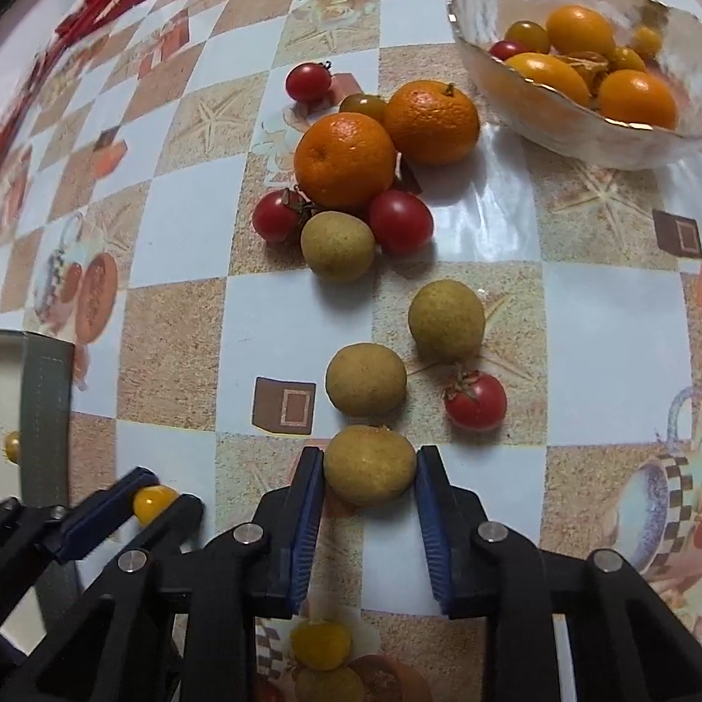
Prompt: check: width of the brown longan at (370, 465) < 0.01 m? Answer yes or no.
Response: No.

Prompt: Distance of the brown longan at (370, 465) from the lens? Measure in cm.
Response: Around 10.6 cm.

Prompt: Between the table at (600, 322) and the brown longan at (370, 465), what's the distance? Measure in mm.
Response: Around 94 mm.

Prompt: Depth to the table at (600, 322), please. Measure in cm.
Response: Around 12.1 cm.

